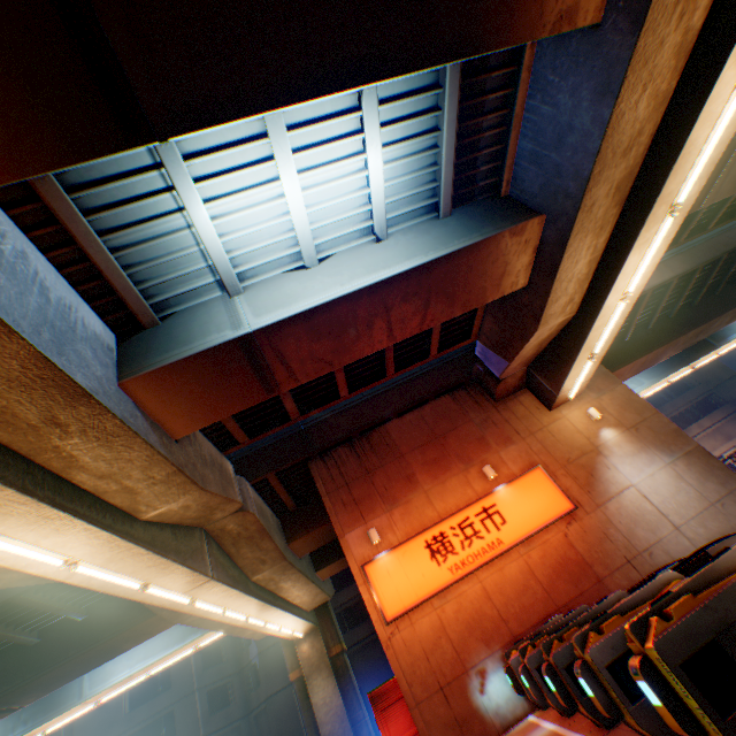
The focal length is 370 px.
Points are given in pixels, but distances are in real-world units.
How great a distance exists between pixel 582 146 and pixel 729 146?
6740 millimetres

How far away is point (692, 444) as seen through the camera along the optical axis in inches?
495

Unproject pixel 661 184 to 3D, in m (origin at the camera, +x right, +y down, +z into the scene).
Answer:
(5.94, -3.71, 7.44)

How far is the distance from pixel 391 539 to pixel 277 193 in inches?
403

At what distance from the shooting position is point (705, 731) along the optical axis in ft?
10.7

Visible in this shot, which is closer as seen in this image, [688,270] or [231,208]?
[231,208]

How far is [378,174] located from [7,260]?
20.3 feet

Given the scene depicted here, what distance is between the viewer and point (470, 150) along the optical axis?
27.7 feet

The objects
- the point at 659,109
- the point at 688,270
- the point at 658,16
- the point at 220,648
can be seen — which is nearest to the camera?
the point at 658,16

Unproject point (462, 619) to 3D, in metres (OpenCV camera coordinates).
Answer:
(2.62, 6.95, 10.17)

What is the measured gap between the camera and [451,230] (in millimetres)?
8617

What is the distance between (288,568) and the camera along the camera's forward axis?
1470 cm

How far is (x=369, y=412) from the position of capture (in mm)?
14836

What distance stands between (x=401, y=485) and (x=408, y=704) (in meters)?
5.59

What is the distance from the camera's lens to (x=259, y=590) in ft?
45.9

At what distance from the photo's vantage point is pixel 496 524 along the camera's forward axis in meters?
11.4

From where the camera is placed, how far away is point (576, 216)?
25.8 feet

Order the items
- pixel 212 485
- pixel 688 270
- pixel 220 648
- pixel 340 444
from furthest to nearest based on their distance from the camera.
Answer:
1. pixel 220 648
2. pixel 688 270
3. pixel 340 444
4. pixel 212 485

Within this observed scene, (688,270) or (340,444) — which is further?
(688,270)

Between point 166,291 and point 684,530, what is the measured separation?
50.5 feet

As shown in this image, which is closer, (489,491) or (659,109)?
(659,109)

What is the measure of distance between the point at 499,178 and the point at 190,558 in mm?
12577

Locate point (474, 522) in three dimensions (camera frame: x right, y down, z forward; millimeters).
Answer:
(3333, 4847, 11531)
